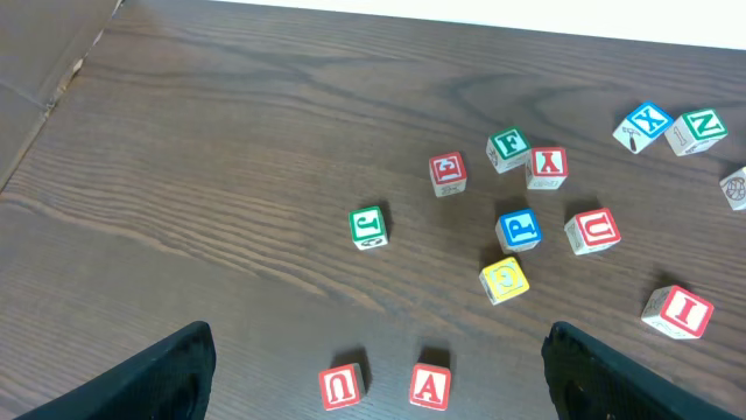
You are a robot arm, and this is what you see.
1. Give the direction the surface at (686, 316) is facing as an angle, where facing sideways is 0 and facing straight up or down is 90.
90°
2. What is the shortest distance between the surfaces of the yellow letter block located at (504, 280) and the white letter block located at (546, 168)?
79 millimeters
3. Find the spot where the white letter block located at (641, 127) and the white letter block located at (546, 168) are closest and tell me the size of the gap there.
65 millimeters
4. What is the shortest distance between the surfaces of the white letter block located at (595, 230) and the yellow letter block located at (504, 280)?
58 millimeters
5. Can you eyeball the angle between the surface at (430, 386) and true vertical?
89°
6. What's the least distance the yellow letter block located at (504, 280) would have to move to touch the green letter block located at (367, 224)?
90 millimeters
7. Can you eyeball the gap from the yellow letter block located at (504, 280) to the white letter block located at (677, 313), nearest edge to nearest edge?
94 millimeters
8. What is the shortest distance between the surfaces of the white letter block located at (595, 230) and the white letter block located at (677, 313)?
47 millimeters
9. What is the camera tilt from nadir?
22°
